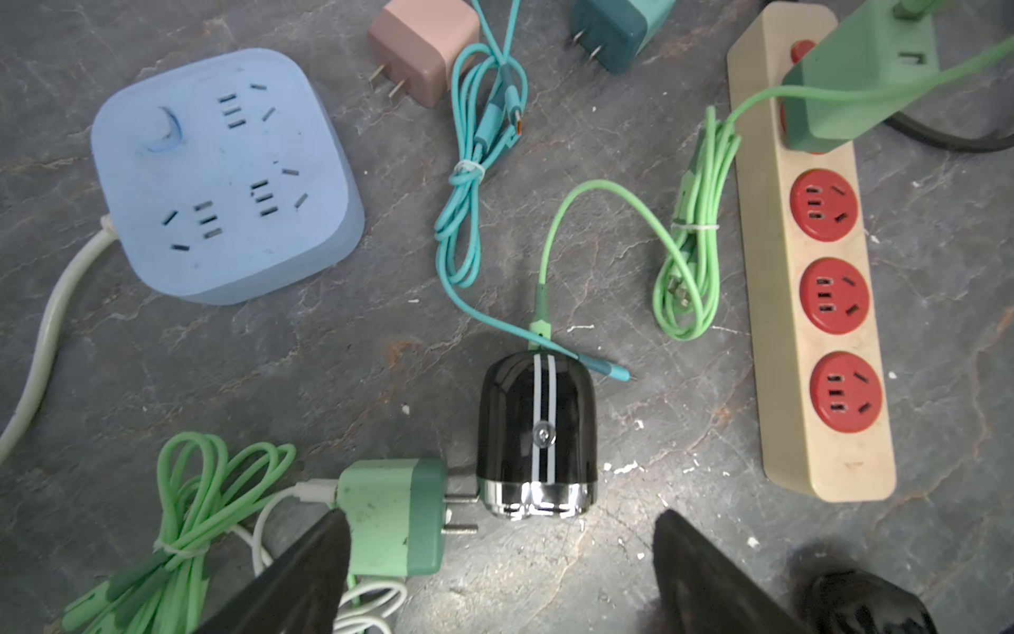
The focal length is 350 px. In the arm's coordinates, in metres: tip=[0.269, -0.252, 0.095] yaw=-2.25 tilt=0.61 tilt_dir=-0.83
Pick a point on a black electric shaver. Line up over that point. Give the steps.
Black electric shaver: pixel (536, 432)
Where the gripper would land: (489, 463)
Gap right in the picture: about 0.020 m
Gap up in the picture: about 0.011 m
Picture right, in the arm's axes = (cos(yaw), sin(yaw)) = (cos(-2.25), sin(-2.25)) = (-0.628, -0.778)
Picture up, in the arm's axes = (-sin(yaw), cos(yaw)) = (0.778, -0.628)
Move = gap right * picture right + gap up * picture up = 0.020 * (-0.628, -0.778) + 0.011 * (0.778, -0.628) = (-0.004, -0.022) m
New position = tip + move = (0.269, -0.252) + (-0.004, -0.022) = (0.265, -0.274) m
Length of the move = sqrt((-0.004)^2 + (-0.022)^2) = 0.022 m
Already lined up (within 0.02 m)? 0.022 >= 0.02, so no
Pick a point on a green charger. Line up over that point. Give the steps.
Green charger: pixel (855, 83)
Where the gripper would land: (489, 463)
Gap right in the picture: about 0.154 m
Gap up in the picture: about 0.150 m
Picture right, in the arm's axes = (cos(yaw), sin(yaw)) = (cos(-2.25), sin(-2.25)) = (-0.628, -0.778)
Picture up, in the arm's axes = (-sin(yaw), cos(yaw)) = (0.778, -0.628)
Move = gap right * picture right + gap up * picture up = 0.154 * (-0.628, -0.778) + 0.150 * (0.778, -0.628) = (0.020, -0.214) m
New position = tip + move = (0.269, -0.252) + (0.020, -0.214) = (0.289, -0.466) m
Length of the move = sqrt(0.020^2 + (-0.214)^2) = 0.215 m
Already lined up (within 0.02 m)? 0.215 >= 0.02, so no
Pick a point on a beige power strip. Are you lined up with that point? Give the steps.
Beige power strip: pixel (775, 341)
Where the gripper would land: (489, 463)
Gap right in the picture: about 0.153 m
Gap up in the picture: about 0.051 m
Picture right, in the arm's axes = (cos(yaw), sin(yaw)) = (cos(-2.25), sin(-2.25)) = (-0.628, -0.778)
Picture up, in the arm's axes = (-sin(yaw), cos(yaw)) = (0.778, -0.628)
Move = gap right * picture right + gap up * picture up = 0.153 * (-0.628, -0.778) + 0.051 * (0.778, -0.628) = (-0.056, -0.151) m
New position = tip + move = (0.269, -0.252) + (-0.056, -0.151) = (0.213, -0.403) m
Length of the move = sqrt((-0.056)^2 + (-0.151)^2) = 0.161 m
Lined up (within 0.02 m)? 0.161 >= 0.02, so no
